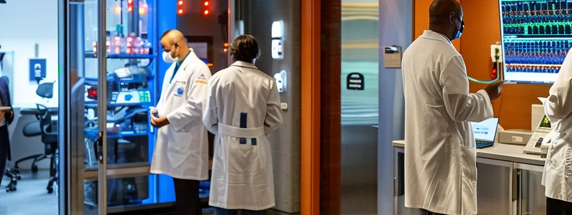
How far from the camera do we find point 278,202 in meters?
7.17

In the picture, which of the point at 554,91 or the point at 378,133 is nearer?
the point at 554,91

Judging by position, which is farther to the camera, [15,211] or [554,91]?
[15,211]

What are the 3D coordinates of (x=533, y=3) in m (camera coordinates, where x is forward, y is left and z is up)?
(5.43, -1.51, 0.63)

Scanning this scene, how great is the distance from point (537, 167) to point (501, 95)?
128 centimetres

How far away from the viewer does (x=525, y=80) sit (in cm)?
562

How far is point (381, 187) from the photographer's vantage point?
20.5ft

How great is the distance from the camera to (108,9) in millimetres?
6715

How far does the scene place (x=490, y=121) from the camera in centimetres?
548

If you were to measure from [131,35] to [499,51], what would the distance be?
2.84 metres

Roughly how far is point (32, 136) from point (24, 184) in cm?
81

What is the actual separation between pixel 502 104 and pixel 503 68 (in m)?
0.36

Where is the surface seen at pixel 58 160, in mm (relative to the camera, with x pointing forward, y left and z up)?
(6499, 1663, -391)

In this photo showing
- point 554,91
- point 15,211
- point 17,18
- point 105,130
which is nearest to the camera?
point 554,91

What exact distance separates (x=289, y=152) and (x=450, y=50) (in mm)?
2748

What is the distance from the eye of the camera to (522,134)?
5487 mm

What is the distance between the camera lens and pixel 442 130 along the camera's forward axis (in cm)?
447

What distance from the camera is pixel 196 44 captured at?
7.31m

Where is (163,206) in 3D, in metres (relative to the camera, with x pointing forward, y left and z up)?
(7.45, 1.03, -0.83)

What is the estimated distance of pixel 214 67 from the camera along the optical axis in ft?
24.1

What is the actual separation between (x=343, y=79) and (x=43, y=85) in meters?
4.68

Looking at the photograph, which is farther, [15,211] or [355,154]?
[15,211]

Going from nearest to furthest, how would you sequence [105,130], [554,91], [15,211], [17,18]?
[554,91] < [105,130] < [15,211] < [17,18]
